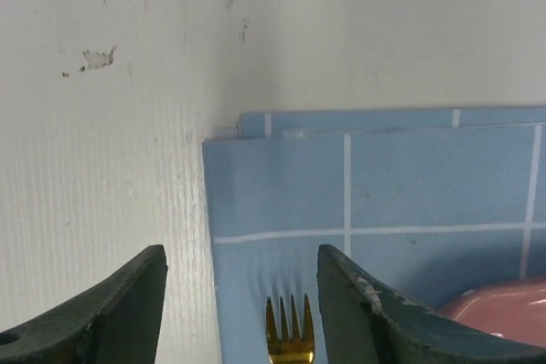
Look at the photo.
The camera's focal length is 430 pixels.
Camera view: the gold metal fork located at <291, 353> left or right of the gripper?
right
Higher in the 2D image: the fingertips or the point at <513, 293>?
the fingertips
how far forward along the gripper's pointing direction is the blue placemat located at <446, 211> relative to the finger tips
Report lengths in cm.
4.1 centimeters
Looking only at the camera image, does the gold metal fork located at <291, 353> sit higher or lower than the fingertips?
lower
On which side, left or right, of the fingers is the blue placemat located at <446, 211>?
right
